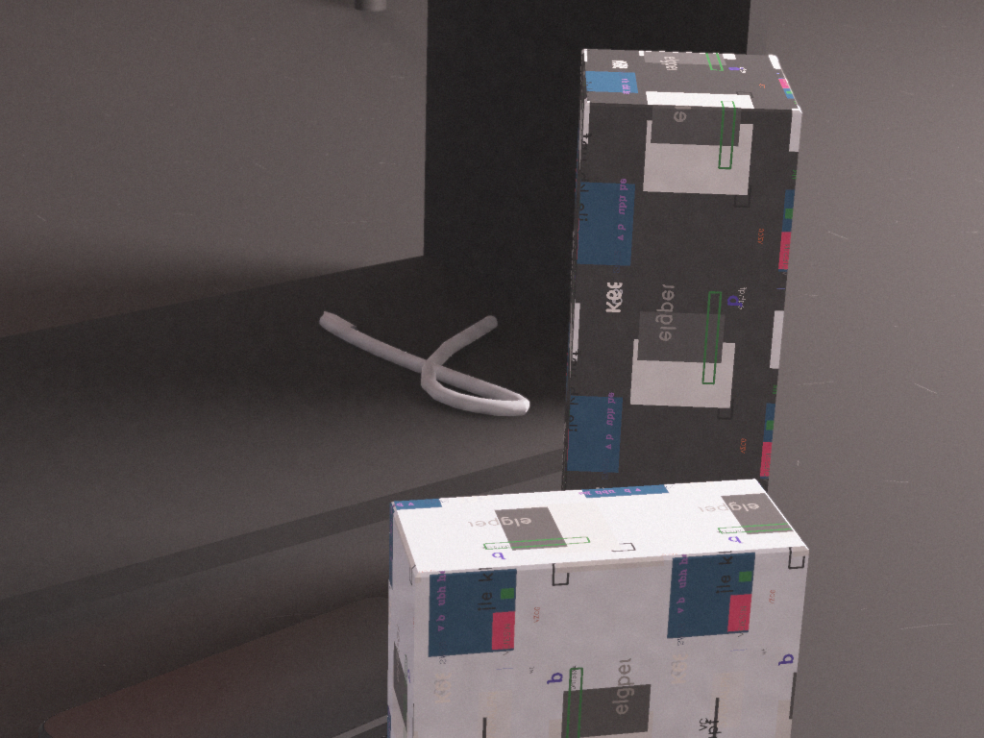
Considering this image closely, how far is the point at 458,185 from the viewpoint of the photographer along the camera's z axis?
101.9 cm

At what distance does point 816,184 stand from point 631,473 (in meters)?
0.615

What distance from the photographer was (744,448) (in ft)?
2.184

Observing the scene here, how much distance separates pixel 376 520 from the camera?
0.786 metres

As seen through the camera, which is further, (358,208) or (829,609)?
(358,208)

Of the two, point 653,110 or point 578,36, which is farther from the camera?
point 578,36

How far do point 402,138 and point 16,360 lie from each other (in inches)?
18.38

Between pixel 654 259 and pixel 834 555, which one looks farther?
pixel 834 555

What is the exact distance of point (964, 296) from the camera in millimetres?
1057

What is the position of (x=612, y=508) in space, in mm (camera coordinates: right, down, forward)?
(27, 32, 443)

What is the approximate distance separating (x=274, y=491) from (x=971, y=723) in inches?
11.30

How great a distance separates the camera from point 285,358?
3.007 ft

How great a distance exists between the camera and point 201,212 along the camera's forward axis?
3.787 feet

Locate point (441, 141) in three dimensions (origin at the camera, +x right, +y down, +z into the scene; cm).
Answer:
(-2.6, -11.9, 102.5)

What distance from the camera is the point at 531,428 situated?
2.791ft

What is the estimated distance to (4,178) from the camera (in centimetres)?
120.7

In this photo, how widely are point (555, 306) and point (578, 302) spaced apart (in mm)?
321

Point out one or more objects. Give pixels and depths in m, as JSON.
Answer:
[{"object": "box", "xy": [677, 267], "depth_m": 0.642}]
